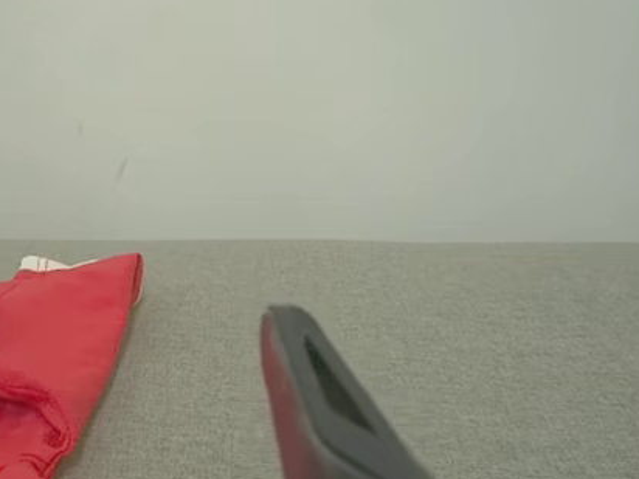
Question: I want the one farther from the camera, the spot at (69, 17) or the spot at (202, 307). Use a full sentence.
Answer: Measured from the camera, the farther of the spot at (69, 17) and the spot at (202, 307) is the spot at (69, 17).

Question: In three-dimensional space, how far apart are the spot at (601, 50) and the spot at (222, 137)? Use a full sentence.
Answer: The distance from the spot at (601, 50) to the spot at (222, 137) is 279 millimeters.

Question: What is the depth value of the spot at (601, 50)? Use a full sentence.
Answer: Seen from the camera, the spot at (601, 50) lies at a depth of 607 millimeters.

